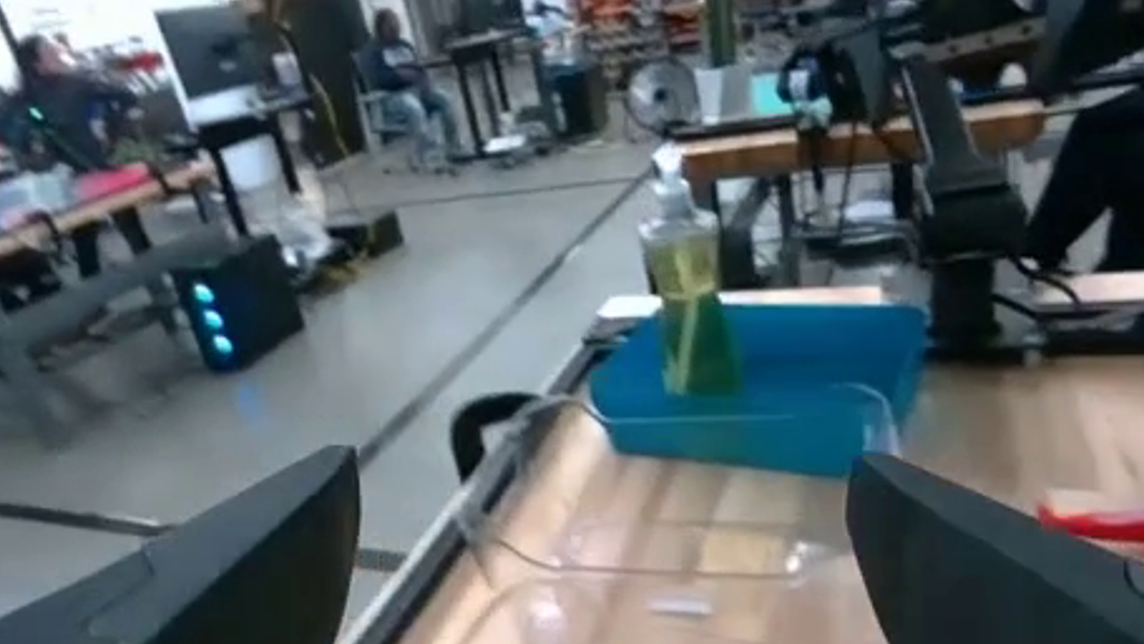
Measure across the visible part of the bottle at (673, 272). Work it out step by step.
Physical span ≈ 5.6 cm
Edges: (650, 276), (717, 267)
Apparent span = √((717 − 650)² + (276 − 267)²) = 68 px
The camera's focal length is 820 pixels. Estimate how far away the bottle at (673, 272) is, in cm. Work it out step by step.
Distance from the camera = focal length × physical span ÷ apparent span = 820 × 5.6 ÷ 68 = 67.5 cm
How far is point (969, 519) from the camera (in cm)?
8.4
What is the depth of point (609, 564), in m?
0.62
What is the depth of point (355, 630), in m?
0.58
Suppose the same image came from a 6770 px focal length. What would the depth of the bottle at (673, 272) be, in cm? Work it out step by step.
Distance from the camera = focal length × physical span ÷ apparent span = 6770 × 5.6 ÷ 68 = 557.5 cm
